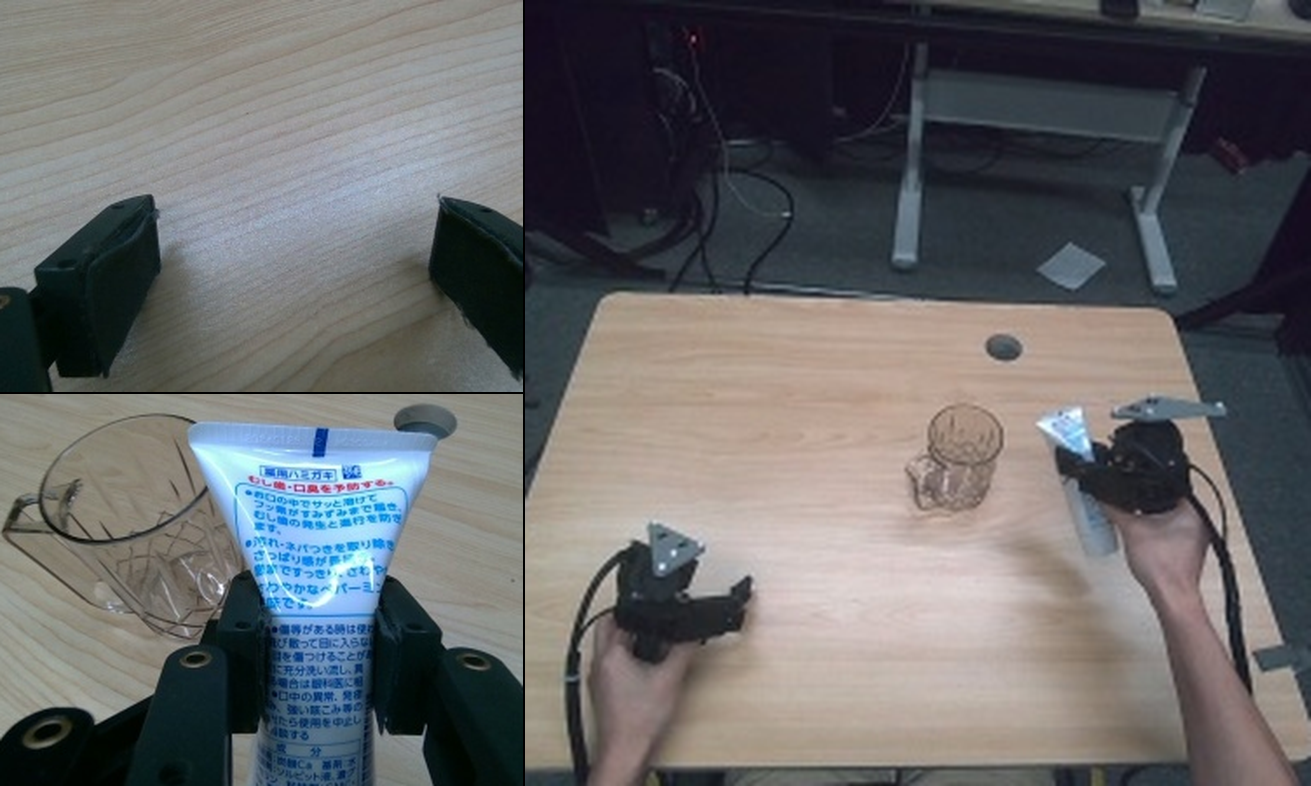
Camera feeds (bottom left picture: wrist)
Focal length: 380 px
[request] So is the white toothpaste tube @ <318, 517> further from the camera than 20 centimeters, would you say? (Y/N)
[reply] N
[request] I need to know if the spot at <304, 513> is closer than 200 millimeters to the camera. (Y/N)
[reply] Y
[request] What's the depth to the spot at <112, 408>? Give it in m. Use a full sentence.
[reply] The z-distance from the camera to the spot at <112, 408> is 0.374 meters.
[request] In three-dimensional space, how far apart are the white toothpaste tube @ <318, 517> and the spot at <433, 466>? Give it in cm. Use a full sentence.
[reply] Measured point to point, the white toothpaste tube @ <318, 517> and the spot at <433, 466> are 23.1 centimeters apart.
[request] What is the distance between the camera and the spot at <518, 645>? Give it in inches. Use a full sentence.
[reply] Measured from the camera, the spot at <518, 645> is 7.7 inches away.
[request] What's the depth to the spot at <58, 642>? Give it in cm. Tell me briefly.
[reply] The depth of the spot at <58, 642> is 24.2 centimeters.
